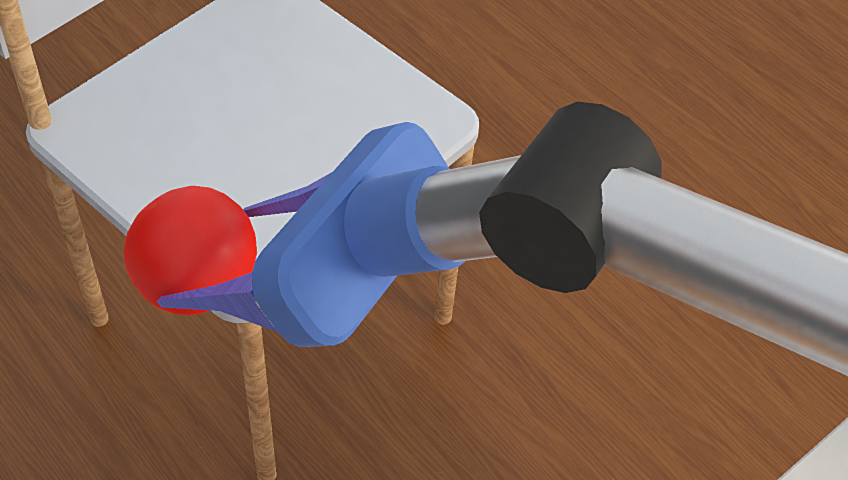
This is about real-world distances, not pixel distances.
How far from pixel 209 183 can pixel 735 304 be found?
3.656ft

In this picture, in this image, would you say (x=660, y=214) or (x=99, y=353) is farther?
(x=99, y=353)

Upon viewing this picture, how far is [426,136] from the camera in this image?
0.607 meters

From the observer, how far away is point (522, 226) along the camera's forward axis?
1.567 feet

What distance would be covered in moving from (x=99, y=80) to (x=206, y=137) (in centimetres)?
17.3

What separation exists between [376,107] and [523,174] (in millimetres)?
1119

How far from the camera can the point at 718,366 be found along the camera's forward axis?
75.25 inches

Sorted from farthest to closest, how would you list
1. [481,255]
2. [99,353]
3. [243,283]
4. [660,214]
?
1. [99,353]
2. [243,283]
3. [481,255]
4. [660,214]

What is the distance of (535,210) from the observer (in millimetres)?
466

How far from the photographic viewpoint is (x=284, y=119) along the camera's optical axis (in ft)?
5.108

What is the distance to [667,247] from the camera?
45.4 cm

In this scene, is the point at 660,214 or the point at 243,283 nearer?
the point at 660,214

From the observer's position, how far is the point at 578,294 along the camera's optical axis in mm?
1979

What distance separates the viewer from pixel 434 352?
1.899 metres

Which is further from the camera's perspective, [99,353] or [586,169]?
[99,353]

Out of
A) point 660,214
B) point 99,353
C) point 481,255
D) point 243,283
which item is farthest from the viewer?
point 99,353

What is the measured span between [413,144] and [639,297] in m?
1.433

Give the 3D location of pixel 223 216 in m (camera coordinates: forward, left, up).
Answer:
(0.657, 0.108, 0.013)

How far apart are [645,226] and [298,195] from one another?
251mm

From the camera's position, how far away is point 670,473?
179.8 centimetres

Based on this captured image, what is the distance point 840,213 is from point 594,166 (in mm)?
1762

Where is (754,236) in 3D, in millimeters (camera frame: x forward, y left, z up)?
(444, -120, 1)

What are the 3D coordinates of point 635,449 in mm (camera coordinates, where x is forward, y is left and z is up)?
(1818, -315, -312)
